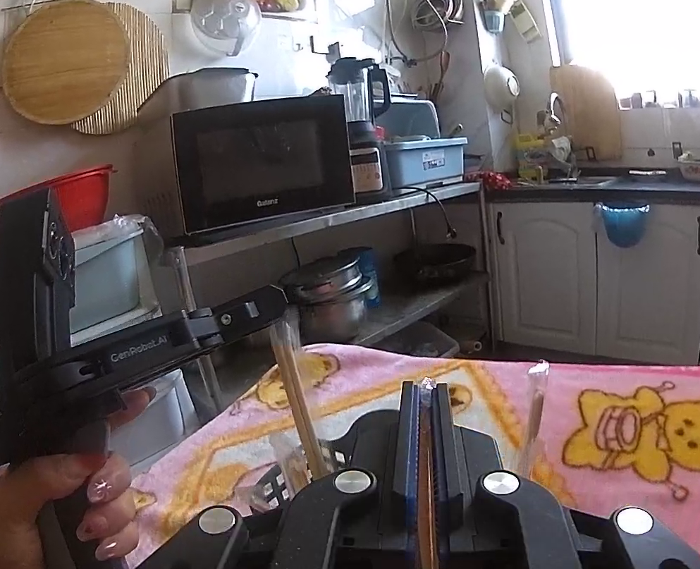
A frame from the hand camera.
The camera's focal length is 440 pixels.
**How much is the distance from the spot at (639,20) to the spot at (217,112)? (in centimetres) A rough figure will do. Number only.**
189

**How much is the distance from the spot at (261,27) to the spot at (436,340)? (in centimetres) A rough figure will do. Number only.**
122

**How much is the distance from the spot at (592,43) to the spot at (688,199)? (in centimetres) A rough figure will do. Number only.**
107

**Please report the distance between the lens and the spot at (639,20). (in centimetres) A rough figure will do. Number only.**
139

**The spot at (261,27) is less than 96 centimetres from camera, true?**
no

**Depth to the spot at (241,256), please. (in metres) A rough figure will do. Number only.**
1.32

